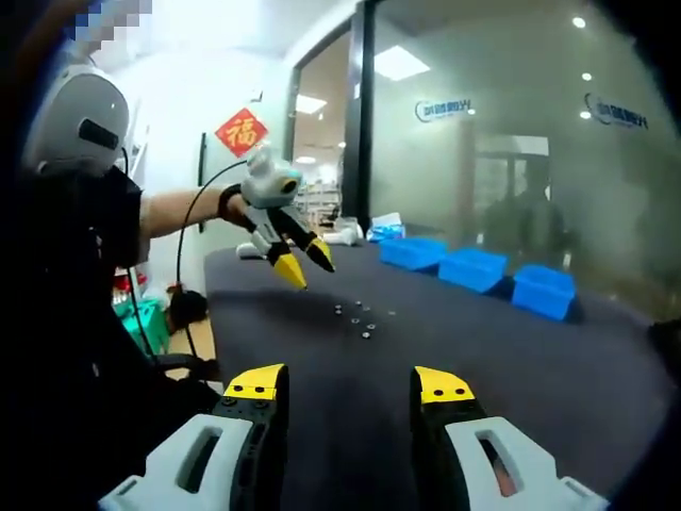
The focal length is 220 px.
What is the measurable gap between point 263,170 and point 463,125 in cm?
66.9

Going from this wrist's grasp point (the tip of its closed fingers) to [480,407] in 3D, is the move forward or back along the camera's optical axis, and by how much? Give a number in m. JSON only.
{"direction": "back", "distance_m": 0.065}

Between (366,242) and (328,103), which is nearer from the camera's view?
(366,242)

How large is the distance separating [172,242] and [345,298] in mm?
1724

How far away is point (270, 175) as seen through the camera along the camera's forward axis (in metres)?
0.267

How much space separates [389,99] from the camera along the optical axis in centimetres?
79.5

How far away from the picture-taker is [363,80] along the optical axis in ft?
2.760

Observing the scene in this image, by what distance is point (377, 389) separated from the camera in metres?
0.164

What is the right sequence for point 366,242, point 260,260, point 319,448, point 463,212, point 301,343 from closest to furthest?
1. point 319,448
2. point 301,343
3. point 260,260
4. point 463,212
5. point 366,242

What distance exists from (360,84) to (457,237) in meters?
0.856

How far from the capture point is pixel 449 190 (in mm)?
681

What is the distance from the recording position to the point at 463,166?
620mm

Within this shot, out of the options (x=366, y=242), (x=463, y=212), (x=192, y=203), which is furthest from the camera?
(x=366, y=242)

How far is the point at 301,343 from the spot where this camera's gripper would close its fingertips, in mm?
120

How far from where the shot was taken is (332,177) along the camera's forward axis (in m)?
1.368

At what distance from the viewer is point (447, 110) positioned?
60.5 cm

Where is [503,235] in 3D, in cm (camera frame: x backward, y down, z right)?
(-55.6, -7.9, 45.3)

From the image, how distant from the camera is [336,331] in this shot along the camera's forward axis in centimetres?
25.1

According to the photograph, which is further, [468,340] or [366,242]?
[366,242]

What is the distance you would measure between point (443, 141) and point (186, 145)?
1725 millimetres

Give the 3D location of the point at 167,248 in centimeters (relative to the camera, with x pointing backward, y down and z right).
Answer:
(-133.6, -11.0, -144.1)

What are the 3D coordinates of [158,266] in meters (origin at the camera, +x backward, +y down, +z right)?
(-1.314, 0.033, -1.547)

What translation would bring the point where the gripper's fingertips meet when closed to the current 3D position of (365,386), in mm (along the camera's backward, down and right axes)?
(-39, 48, 1)

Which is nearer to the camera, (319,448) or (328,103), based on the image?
(319,448)

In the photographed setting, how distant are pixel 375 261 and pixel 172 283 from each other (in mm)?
1739

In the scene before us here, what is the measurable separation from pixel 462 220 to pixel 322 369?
659 millimetres

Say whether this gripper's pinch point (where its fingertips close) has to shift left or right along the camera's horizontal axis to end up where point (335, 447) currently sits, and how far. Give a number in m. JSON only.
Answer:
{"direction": "left", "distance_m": 0.021}
